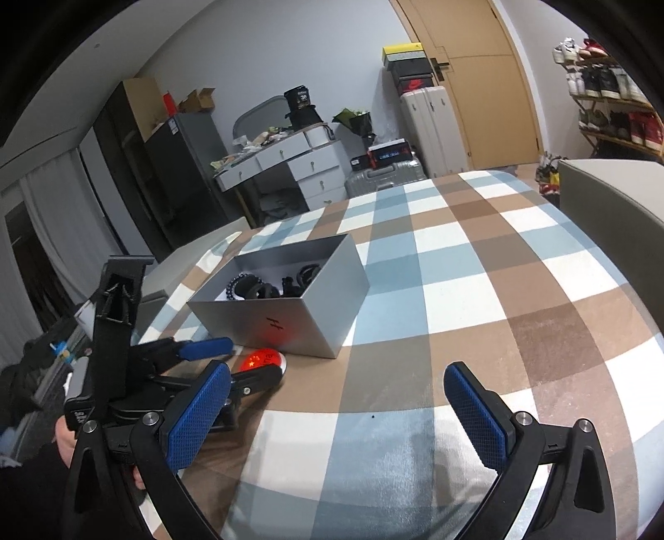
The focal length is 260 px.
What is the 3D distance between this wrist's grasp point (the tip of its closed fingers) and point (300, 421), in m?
0.074

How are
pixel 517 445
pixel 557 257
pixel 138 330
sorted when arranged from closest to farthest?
1. pixel 517 445
2. pixel 557 257
3. pixel 138 330

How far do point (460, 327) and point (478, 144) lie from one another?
2192 mm

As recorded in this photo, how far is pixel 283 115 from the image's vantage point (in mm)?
1711

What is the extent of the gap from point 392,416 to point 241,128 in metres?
2.400

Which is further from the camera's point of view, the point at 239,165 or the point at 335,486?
the point at 239,165

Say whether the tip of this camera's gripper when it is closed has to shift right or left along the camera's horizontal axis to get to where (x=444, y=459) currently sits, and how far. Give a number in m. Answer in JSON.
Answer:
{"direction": "right", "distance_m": 0.057}

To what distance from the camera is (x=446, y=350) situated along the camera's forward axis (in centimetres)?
16.9

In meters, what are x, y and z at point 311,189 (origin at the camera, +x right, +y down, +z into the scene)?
(-0.191, -0.704, 1.716)

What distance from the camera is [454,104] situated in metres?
1.496

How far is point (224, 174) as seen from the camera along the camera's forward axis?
1713 millimetres

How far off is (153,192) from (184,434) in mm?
2780

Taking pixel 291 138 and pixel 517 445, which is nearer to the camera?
pixel 517 445

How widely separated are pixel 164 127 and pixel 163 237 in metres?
1.202

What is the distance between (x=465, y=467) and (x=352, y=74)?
2255 millimetres

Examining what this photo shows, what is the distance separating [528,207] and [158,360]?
47.0 cm

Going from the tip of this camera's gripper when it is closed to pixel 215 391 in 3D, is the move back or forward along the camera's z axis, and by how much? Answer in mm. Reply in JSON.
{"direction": "back", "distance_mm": 38}

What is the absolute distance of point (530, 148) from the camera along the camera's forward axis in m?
1.506

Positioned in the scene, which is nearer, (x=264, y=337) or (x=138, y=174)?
(x=264, y=337)

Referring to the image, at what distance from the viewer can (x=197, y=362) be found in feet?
0.889

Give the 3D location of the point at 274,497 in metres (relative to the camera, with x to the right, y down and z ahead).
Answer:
(-0.041, 0.132, 0.118)

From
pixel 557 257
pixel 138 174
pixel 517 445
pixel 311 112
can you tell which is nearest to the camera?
pixel 517 445

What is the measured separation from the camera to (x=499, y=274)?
8.08 inches

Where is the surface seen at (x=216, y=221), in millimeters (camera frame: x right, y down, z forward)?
(-1038, -571, 1945)

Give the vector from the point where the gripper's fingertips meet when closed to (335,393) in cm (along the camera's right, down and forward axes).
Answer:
(-0.4, 4.0, 4.7)

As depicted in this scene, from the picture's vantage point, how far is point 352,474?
121 mm

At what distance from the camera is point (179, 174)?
1.708 m
